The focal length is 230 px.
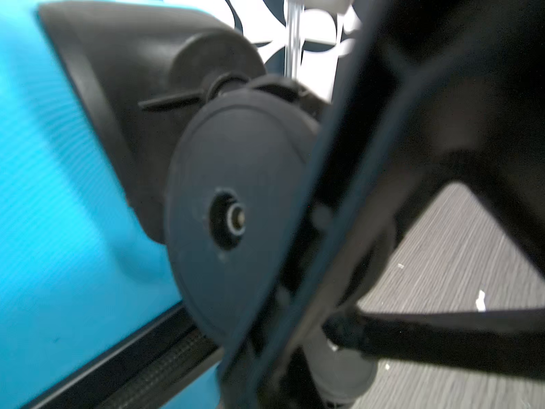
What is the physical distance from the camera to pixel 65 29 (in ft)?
0.21

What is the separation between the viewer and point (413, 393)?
0.17 meters

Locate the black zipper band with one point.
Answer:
[152, 361]

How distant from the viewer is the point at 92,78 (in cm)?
6.7

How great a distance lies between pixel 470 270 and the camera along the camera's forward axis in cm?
24.4

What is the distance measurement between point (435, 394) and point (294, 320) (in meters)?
0.20

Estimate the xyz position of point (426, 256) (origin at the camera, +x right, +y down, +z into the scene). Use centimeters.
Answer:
(17.3, 5.5, 25.7)

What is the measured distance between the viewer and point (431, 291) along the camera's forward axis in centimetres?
22.7

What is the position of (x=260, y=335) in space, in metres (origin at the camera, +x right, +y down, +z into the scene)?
(-0.003, 0.029, 0.055)

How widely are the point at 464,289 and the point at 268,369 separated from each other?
26.5 cm

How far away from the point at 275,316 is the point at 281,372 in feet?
0.04

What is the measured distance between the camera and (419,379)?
176mm

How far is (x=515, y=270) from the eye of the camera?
0.803 feet

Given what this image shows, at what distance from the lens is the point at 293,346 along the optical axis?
0.172 ft
